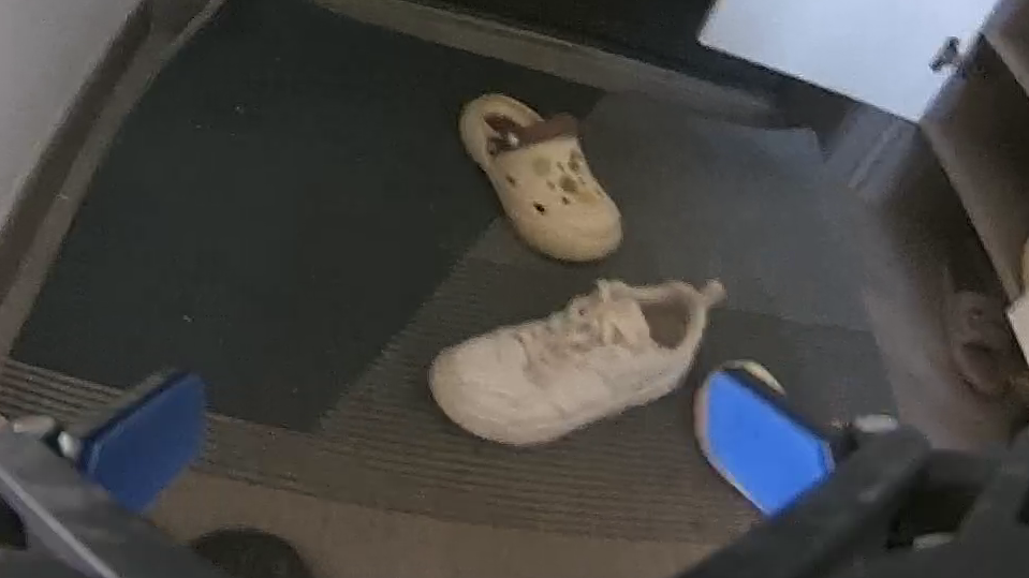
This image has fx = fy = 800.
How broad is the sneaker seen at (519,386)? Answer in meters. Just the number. 0.114
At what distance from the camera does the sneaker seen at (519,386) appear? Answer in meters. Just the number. 0.699
